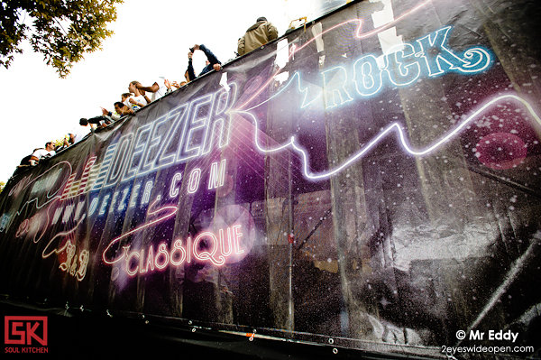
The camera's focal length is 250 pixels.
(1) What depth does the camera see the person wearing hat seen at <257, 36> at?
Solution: 324.1 cm
